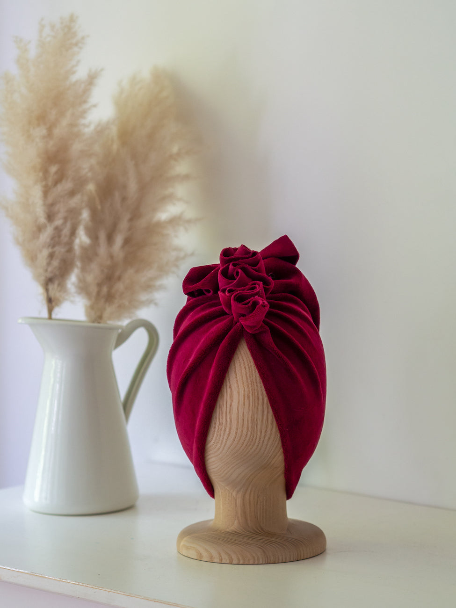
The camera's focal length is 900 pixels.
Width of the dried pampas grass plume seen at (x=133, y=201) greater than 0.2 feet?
Yes
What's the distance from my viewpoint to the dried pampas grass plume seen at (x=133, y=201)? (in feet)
Approx. 4.5 feet
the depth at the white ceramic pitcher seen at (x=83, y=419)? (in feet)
Approx. 4.2 feet
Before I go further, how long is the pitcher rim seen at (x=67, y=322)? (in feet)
Approx. 0.5 feet
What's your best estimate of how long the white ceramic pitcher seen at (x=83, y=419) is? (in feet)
Approx. 0.9 feet
